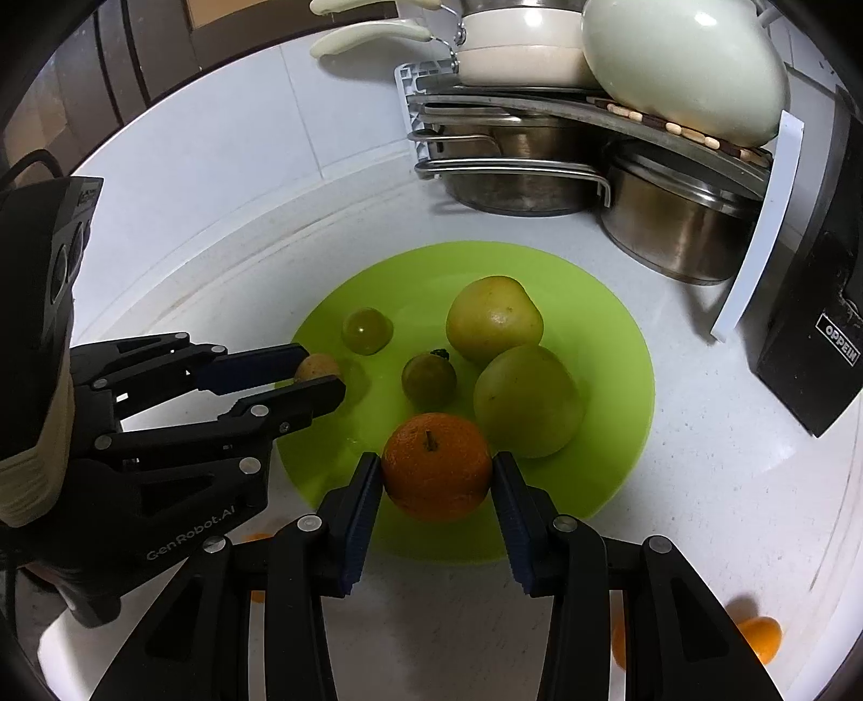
(1) The green plate at pixel <591, 332> from the large orange at pixel <436, 456>, distance?
Solution: 13.4 cm
(2) Is the green plate or the large orange the nearer one?
Solution: the large orange
(3) Determine the physical width of the large orange.
Solution: 3.6 cm
